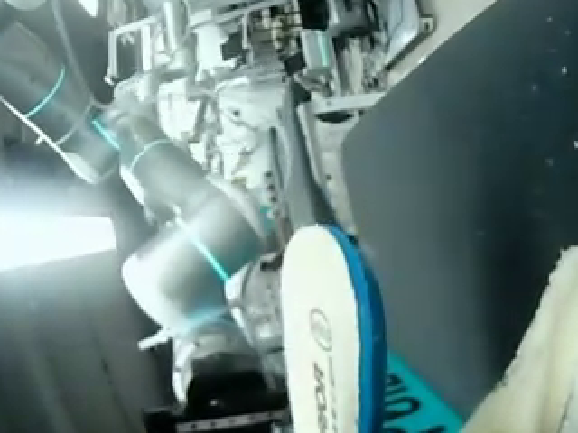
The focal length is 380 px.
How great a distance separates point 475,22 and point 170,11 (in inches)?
69.41

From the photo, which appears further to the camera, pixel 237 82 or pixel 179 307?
pixel 237 82

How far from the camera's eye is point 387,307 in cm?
59.9

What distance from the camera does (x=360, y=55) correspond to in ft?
8.238

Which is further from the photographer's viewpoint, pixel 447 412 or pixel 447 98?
pixel 447 412

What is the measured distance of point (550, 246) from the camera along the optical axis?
7.76 inches

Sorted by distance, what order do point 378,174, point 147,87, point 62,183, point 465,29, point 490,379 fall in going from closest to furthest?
point 465,29
point 490,379
point 378,174
point 147,87
point 62,183

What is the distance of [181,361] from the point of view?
1.177 ft

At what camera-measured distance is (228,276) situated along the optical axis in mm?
417

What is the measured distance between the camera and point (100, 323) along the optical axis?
145.19 inches

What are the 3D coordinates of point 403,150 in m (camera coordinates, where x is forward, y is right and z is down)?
(0.416, 0.125, -0.078)

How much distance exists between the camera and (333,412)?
0.335ft

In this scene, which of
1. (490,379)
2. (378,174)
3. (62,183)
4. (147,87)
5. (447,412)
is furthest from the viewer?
(62,183)

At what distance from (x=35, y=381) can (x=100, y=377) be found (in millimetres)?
1022

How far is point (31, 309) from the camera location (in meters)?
2.673

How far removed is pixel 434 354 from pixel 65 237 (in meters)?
2.785

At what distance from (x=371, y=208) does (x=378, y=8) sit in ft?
5.890

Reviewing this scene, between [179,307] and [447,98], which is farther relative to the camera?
[179,307]

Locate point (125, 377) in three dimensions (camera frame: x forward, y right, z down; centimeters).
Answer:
(390.3, -199.2, 173.7)

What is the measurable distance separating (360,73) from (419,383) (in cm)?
250.1

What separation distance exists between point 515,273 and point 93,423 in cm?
403.5

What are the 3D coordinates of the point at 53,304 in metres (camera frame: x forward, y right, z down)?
(2.988, -2.212, 0.637)

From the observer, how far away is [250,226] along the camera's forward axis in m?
0.418
